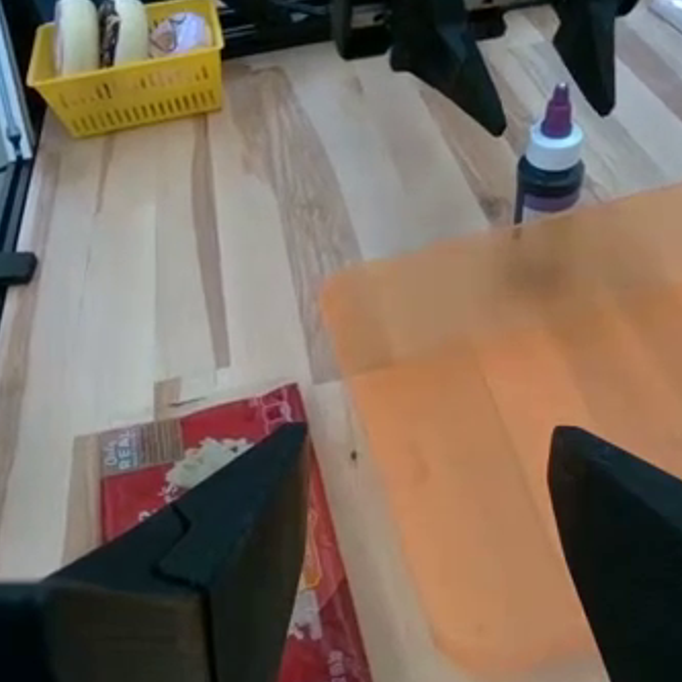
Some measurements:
Prompt: Does nudging the red popcorn packet at <160, 455> on its right side, as the camera sees it, move it closer or farther, relative to the small violet food-colour bottle at <547, 189>?
Response: farther

Prompt: Scanning the image right to left, which of the small violet food-colour bottle at <547, 189> or the red popcorn packet at <160, 455> would the arm reach last?
Response: the red popcorn packet

Prompt: Which of the red popcorn packet at <160, 455> or the small violet food-colour bottle at <547, 189> sits with a smaller gap to the image's lower border?
Response: the red popcorn packet

